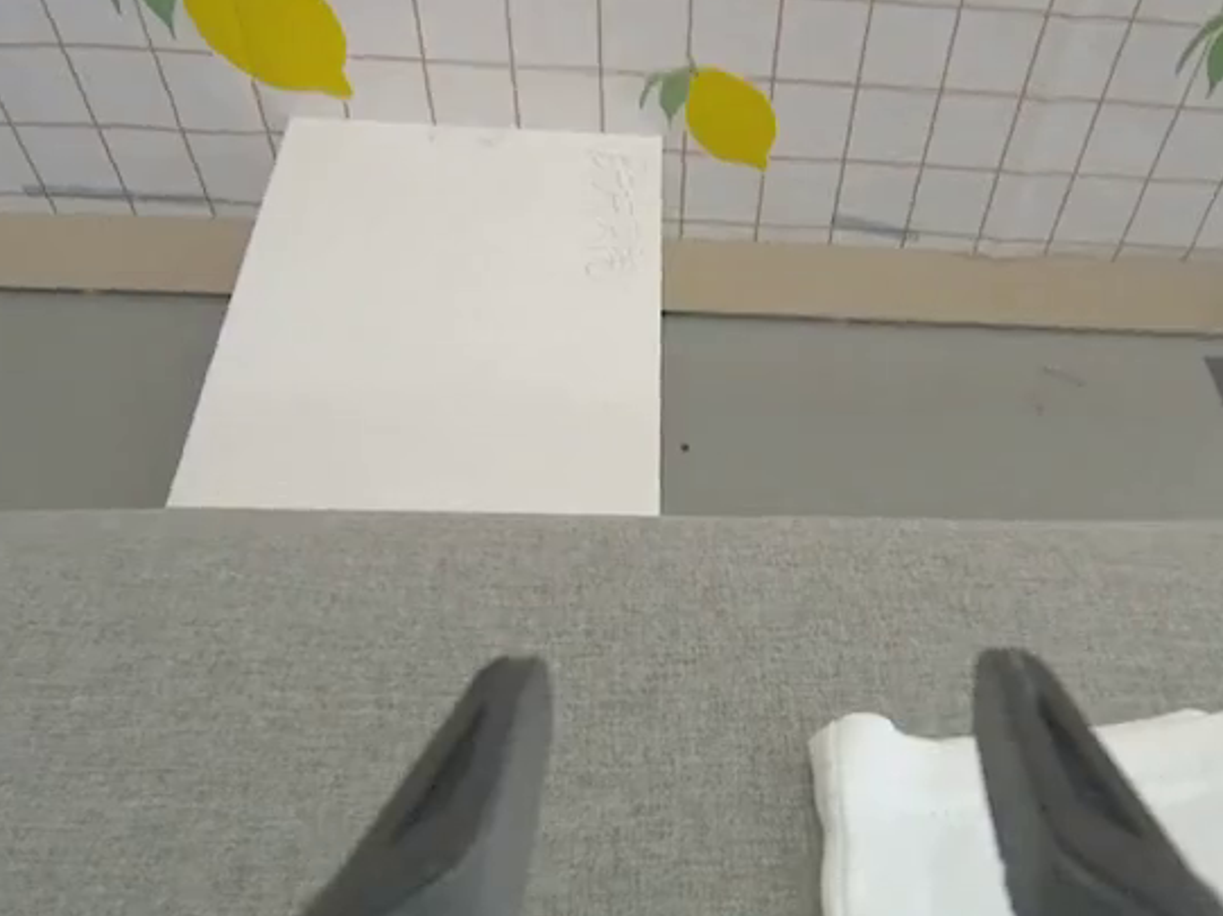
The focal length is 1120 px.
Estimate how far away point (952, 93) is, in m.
0.658
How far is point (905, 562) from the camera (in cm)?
25.7
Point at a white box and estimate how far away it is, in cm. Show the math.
Pixel: (430, 326)
Endpoints: (228, 311), (660, 319)
Size in the image = sqrt((660 - 228)^2 + (319 - 311)^2) = 432 px
Actual size: about 22.4 cm
Distance from the camera = focal length * actual size / size in the image = 1120 * 22.4 / 432 = 58.1 cm
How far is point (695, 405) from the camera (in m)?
0.764
